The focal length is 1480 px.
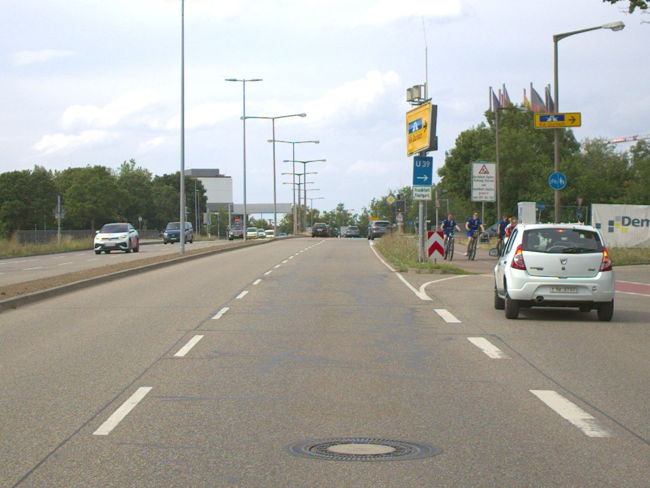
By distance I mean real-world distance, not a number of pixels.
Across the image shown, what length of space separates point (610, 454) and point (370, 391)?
12.6 ft

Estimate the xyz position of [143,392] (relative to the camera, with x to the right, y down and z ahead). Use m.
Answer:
(-1.62, 1.32, 13.16)

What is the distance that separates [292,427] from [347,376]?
149 inches

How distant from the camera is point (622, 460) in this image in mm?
9609

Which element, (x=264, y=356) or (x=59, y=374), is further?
(x=264, y=356)

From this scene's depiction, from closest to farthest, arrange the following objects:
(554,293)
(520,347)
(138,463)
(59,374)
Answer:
(138,463) → (59,374) → (520,347) → (554,293)

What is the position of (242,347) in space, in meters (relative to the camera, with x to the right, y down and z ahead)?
(-1.02, 1.26, 18.20)

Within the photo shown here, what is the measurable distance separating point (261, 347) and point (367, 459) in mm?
8711

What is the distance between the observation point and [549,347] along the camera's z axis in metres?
18.6

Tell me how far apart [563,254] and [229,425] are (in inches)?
499

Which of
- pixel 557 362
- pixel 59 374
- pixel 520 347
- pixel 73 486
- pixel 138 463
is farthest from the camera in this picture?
pixel 520 347

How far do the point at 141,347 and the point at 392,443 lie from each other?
805 cm

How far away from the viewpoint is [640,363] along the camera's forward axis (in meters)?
16.3

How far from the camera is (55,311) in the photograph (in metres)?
25.3

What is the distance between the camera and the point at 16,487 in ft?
27.6

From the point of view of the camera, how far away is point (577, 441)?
10387 mm

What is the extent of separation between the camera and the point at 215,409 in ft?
39.7

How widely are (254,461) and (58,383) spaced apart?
5.01 metres

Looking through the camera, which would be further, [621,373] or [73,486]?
[621,373]

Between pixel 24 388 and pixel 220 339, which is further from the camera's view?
pixel 220 339

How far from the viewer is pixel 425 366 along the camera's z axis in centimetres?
1604

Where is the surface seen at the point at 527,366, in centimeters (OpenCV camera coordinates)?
(219, 132, 1601)

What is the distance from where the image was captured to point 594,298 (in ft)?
73.8
